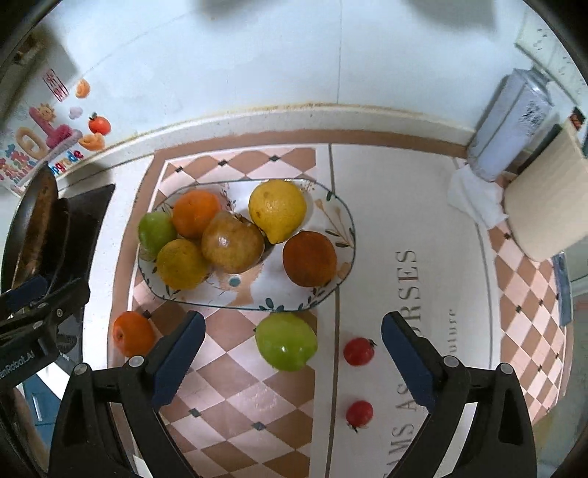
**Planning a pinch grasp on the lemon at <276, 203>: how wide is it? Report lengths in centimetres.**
5.7cm

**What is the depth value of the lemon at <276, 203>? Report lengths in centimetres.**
22.0cm

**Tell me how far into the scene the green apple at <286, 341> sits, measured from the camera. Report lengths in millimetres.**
190mm

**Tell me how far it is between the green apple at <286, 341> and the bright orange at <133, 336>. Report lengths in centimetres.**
18.6cm

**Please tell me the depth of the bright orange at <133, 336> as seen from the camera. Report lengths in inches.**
8.1in

